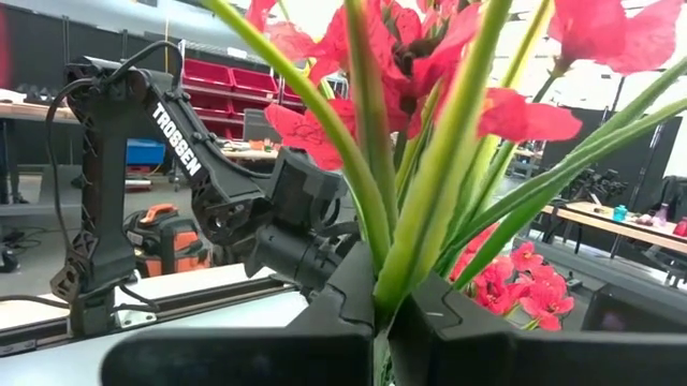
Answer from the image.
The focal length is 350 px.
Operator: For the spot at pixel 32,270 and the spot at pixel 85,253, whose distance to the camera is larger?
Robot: The spot at pixel 32,270
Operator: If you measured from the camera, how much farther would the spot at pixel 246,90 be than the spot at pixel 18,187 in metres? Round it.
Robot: 1.4m
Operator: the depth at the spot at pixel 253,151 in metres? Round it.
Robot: 3.2m
